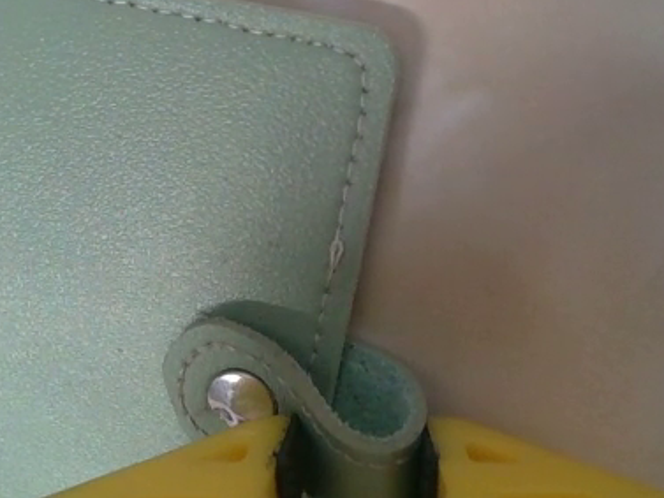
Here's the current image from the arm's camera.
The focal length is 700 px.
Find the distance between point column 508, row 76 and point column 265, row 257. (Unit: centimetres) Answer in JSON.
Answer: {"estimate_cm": 3.8}
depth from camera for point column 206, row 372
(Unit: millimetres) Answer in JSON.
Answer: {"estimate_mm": 95}
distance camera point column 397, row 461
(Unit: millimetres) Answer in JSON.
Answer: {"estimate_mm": 86}
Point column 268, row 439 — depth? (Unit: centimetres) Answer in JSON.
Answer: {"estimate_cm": 8.4}
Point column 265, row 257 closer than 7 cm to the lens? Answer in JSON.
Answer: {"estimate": false}
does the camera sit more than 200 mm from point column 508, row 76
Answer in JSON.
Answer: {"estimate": false}
